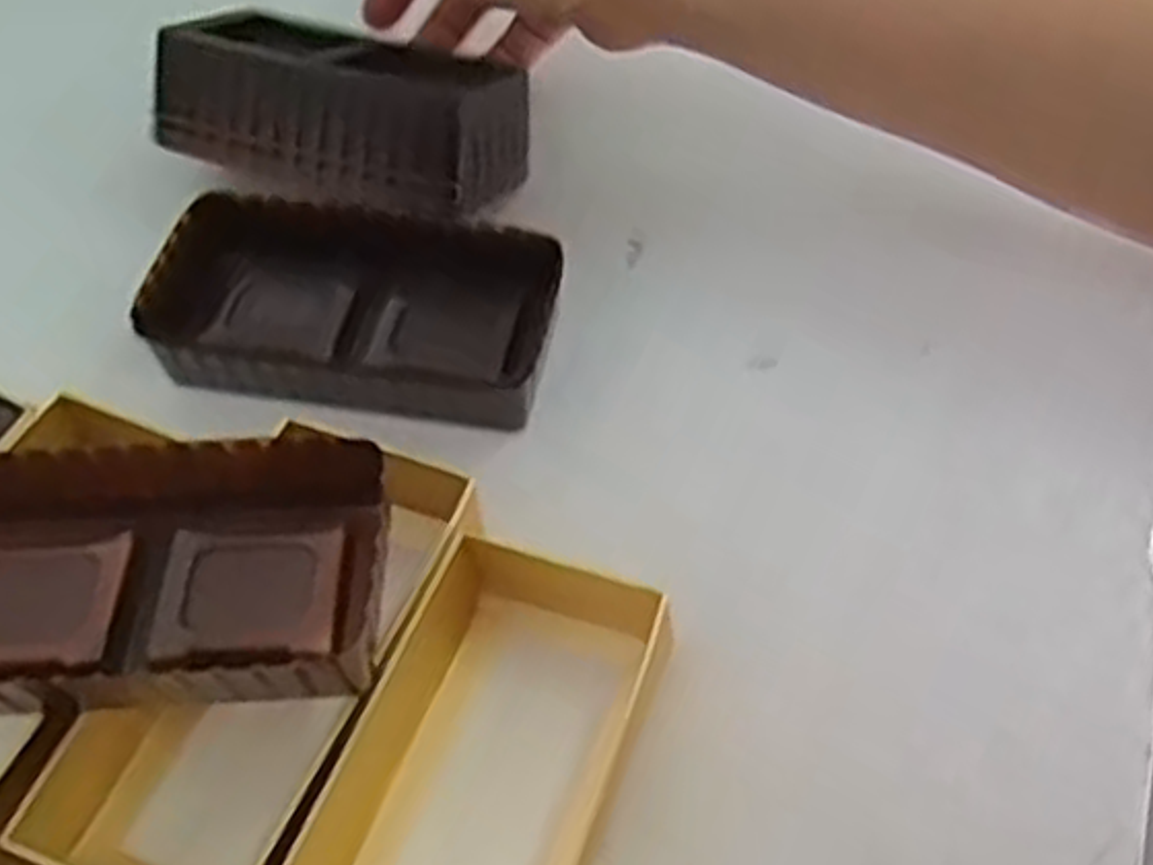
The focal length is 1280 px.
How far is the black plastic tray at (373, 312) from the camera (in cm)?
37.9
